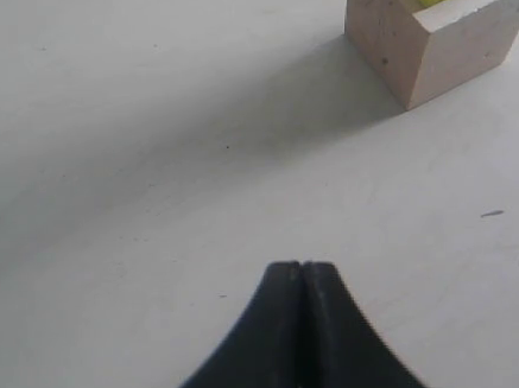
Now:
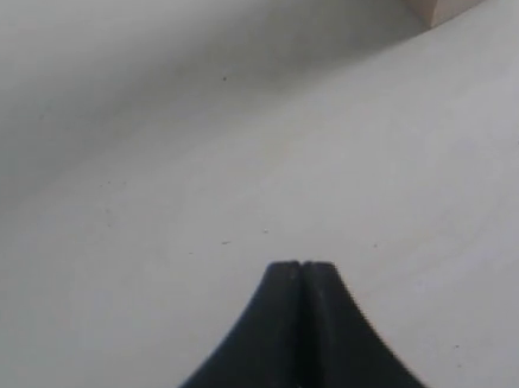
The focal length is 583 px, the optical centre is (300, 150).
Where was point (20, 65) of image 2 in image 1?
[46, 128]
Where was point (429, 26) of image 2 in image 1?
[407, 109]
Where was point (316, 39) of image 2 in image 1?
[308, 115]
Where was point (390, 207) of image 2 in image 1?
[367, 268]
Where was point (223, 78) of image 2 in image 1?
[226, 147]
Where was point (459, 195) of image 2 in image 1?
[427, 260]
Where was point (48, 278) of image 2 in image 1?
[63, 322]
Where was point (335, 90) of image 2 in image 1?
[323, 162]
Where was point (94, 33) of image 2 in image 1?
[113, 102]
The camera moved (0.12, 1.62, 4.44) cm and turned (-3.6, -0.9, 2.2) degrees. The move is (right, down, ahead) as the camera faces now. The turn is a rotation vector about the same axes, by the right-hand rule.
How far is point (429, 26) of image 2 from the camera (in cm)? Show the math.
In image 1: (407, 109)
Lens distortion: small
Without the rotation = (407, 109) rotated by (3.6, 0.9, -2.2) degrees = (415, 67)
Disparity in y = 67 - 26 = 41 px
Pixels from centre = 67 - 150 = -83 px
Depth = (focal length · move down - pixels from centre · move ahead) / disparity = (583 · 1.62 - (-83) · 4.44) / 41 = (944.46 - (-368.52)) / 41 = 1312.98 / 41 = 32.0 cm
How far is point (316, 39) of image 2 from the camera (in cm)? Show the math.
In image 1: (308, 115)
Lens distortion: small
Without the rotation = (308, 115) rotated by (3.6, 0.9, -2.2) degrees = (315, 78)
Disparity in y = 78 - 39 = 39 px
Pixels from centre = 78 - 150 = -72 px
Depth = (focal length · move down - pixels from centre · move ahead) / disparity = (583 · 1.62 - (-72) · 4.44) / 39 = (944.46 - (-319.68)) / 39 = 1264.14 / 39 = 32.4 cm
